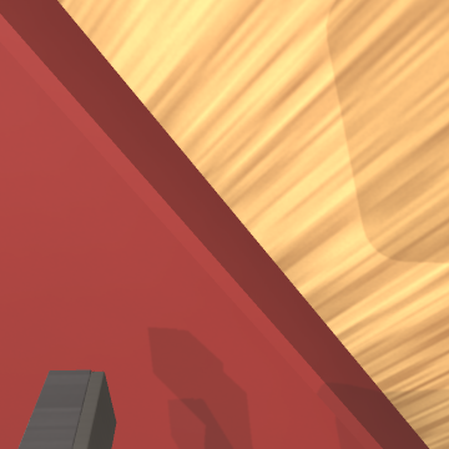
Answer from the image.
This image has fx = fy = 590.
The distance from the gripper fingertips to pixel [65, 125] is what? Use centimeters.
roughly 6.2 centimeters
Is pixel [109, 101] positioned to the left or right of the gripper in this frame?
left
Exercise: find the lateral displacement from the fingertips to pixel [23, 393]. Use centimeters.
left: 6.6 centimeters
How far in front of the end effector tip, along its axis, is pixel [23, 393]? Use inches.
roughly 1.2 inches
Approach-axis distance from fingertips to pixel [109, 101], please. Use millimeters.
roughly 20 millimeters
